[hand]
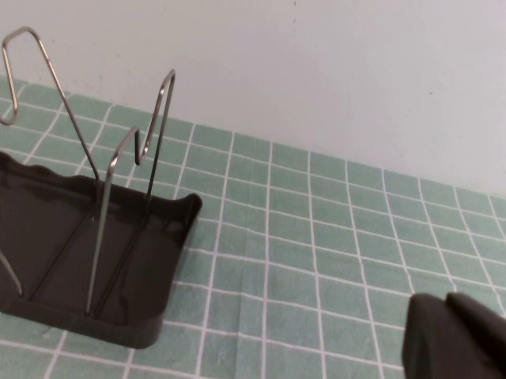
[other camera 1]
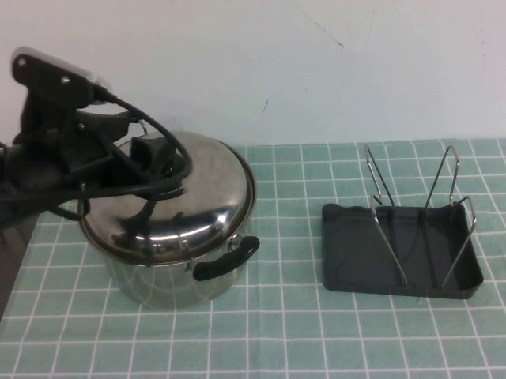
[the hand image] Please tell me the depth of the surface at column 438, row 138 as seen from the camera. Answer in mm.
571 millimetres
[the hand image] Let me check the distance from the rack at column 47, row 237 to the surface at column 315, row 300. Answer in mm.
230 millimetres
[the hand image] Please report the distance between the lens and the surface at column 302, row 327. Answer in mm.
390 millimetres
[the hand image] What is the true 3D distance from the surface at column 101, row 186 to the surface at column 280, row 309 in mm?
195 millimetres
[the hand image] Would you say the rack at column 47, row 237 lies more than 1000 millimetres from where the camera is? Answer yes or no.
no
